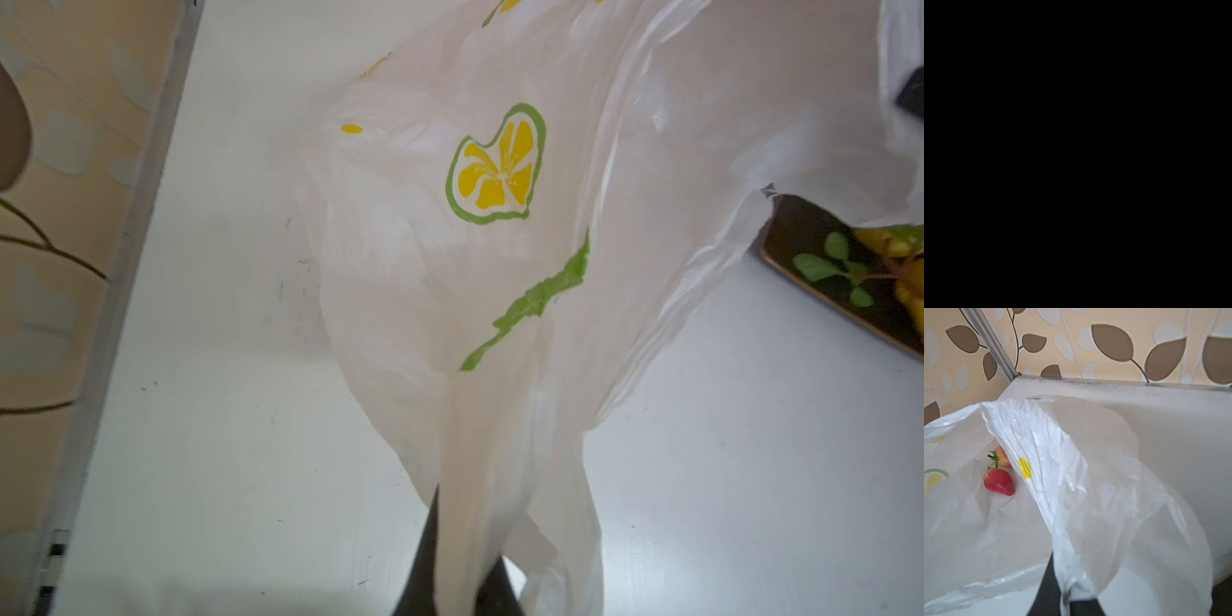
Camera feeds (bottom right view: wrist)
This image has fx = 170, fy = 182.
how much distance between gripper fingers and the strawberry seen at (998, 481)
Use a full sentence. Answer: The straight-line distance between the gripper tips and the strawberry seen at (998, 481) is 28.8cm.
